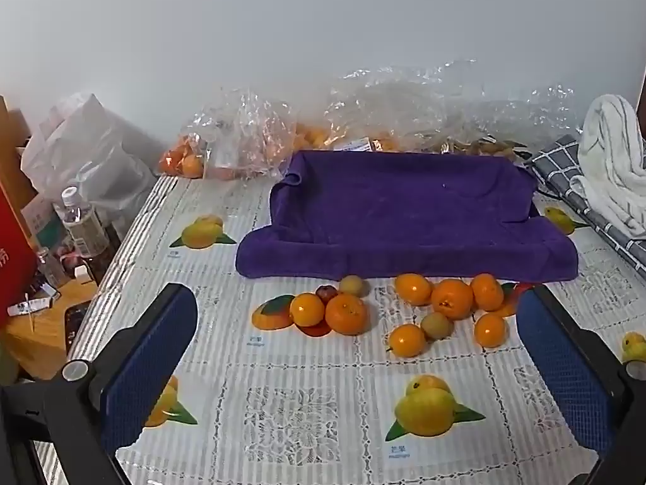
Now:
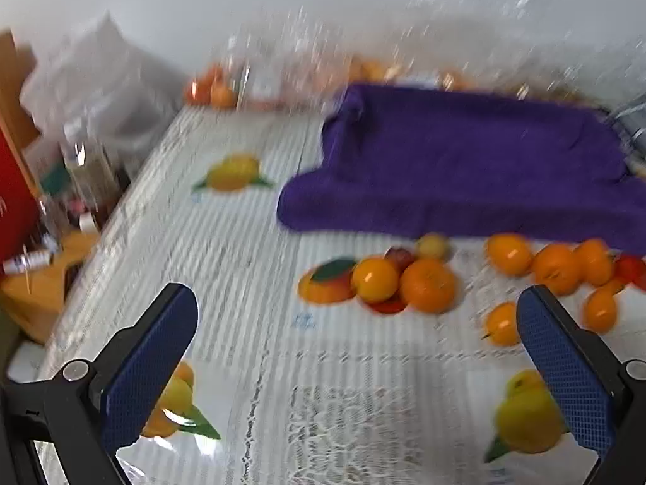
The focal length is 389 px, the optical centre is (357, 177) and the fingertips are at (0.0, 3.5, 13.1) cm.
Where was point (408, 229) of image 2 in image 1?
[335, 272]
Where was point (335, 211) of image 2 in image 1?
[280, 260]
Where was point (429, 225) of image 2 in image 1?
[350, 268]
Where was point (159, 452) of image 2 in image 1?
[154, 436]
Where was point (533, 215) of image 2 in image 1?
[439, 255]
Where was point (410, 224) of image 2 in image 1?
[336, 268]
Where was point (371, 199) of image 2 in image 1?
[307, 250]
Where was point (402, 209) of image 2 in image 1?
[330, 257]
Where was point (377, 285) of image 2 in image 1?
[307, 314]
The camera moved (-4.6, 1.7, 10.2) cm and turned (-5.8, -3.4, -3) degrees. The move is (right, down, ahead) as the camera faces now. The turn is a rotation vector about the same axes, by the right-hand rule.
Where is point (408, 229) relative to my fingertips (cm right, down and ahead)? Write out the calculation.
Match in image 1: (335, 272)
Lens distortion: small
Corrected for the turn = (335, 272) rotated by (5.8, 3.4, 3) degrees = (354, 230)
Shift in x = 354 - 408 = -54 px
Pixels from centre = 354 - 357 = -3 px
Depth = (focal length * move right - pixels from centre * move ahead) / shift = (389 * (-4.6) - (-3) * 10.2) / (-54) = (-1789.4 - (-30.6)) / (-54) = -1758.8 / (-54) = 32.6 cm
Right of the camera = (x - centre x) * depth / focal length = (408 - 357) * 32.6 / 389 = 4.3 cm
Down from the camera = (y - centre y) * depth / focal length = (229 - 177) * 32.6 / 389 = 4.4 cm
Offset = (right, down, depth) - fingertips = (4.3, 4.4, 32.6) - (0.0, 3.5, 13.1) = (4.3, 0.9, 19.5) cm
Would closing now pinch that exact spot? no
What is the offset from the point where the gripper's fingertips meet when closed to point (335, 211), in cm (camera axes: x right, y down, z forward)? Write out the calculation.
Match in image 1: (280, 260)
Lens distortion: too large to triangulate
Depth ~ 32.1 cm
Right of the camera = (x - centre x) * depth / focal length = (335 - 357) * 32.1 / 389 = -1.8 cm
Down from the camera = (y - centre y) * depth / focal length = (211 - 177) * 32.1 / 389 = 2.8 cm
Offset = (right, down, depth) - fingertips = (-1.8, 2.8, 32.1) - (0.0, 3.5, 13.1) = (-1.8, -0.7, 19.0) cm
Would closing now pinch that exact spot? no
